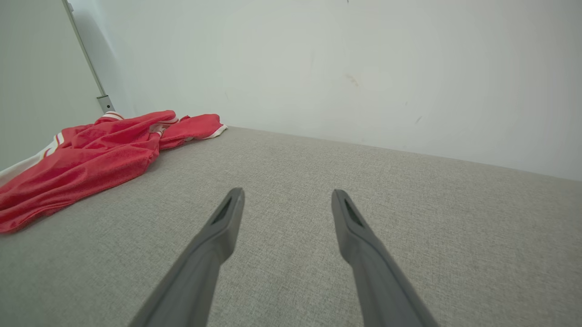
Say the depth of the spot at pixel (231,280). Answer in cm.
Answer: 17.5 cm
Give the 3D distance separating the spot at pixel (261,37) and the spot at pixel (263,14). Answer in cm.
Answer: 5.3 cm
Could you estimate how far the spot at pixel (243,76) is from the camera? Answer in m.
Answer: 0.663 m
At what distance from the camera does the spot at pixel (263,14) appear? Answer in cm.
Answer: 54.7 cm
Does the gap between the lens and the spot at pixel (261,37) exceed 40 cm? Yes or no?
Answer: yes
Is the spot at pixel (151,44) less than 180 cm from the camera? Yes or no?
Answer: yes
